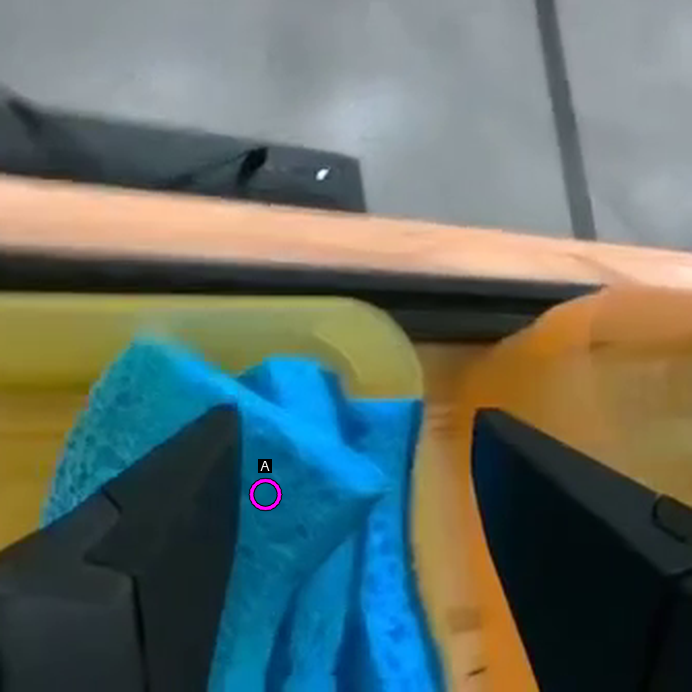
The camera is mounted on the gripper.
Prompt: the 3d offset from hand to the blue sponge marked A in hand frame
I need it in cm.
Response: That's 1.7 centimeters to the left, 0.8 centimeters down and 0.3 centimeters back.

